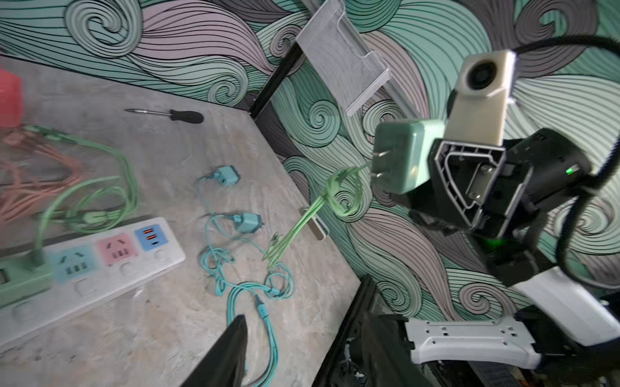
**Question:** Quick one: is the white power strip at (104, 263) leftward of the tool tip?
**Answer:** yep

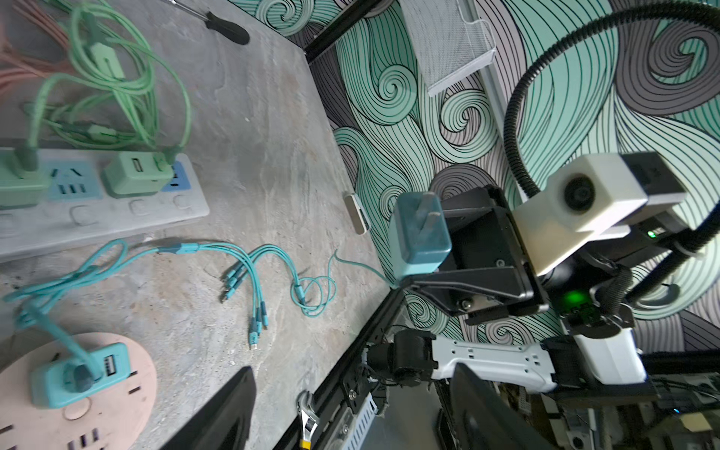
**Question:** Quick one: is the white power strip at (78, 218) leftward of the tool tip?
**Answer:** yep

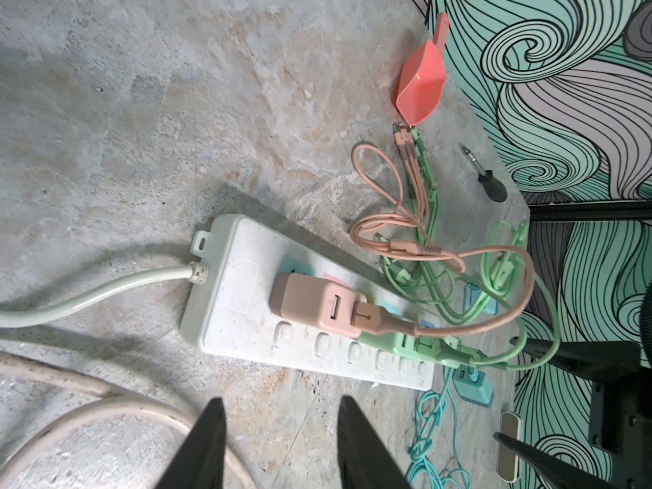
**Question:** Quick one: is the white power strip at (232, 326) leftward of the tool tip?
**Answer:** yep

